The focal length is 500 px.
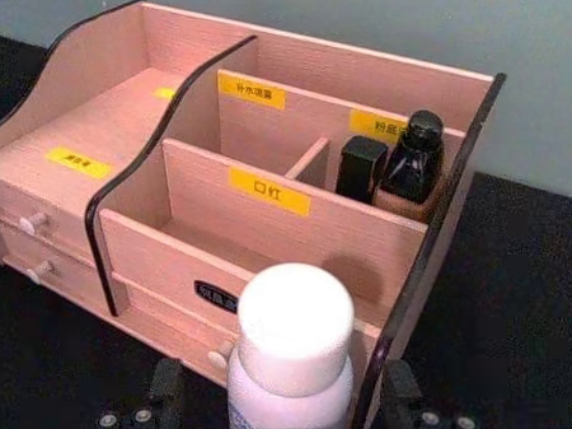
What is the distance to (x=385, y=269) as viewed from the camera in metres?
0.26

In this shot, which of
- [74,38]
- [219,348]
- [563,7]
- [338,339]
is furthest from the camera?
[563,7]

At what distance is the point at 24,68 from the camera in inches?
23.98

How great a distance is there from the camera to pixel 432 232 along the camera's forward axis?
229 millimetres

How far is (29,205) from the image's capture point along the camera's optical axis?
297 mm

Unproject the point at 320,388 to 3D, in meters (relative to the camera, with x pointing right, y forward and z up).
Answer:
(0.011, 0.154, -0.053)

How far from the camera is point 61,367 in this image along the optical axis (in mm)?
290

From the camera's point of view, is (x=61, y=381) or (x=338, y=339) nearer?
(x=338, y=339)

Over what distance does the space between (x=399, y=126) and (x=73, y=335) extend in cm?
23.5

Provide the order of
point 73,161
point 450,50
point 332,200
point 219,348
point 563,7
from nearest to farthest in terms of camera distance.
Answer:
1. point 332,200
2. point 219,348
3. point 73,161
4. point 563,7
5. point 450,50

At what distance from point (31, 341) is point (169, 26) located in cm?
25.0

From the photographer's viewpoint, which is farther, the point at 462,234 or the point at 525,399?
the point at 462,234

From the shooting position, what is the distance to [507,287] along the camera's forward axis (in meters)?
0.35

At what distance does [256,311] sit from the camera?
0.487ft

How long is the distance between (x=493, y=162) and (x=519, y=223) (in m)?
0.07

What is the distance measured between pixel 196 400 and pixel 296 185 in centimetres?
13.3

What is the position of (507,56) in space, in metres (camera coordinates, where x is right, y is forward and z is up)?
(0.175, 0.402, 0.124)

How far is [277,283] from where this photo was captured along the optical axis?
0.15 metres

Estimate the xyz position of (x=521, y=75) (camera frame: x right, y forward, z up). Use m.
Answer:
(0.187, 0.406, 0.110)

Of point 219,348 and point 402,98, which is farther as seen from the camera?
point 402,98

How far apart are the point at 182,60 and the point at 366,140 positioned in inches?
7.92

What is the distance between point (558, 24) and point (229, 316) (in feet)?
1.05

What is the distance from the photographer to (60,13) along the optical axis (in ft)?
2.01
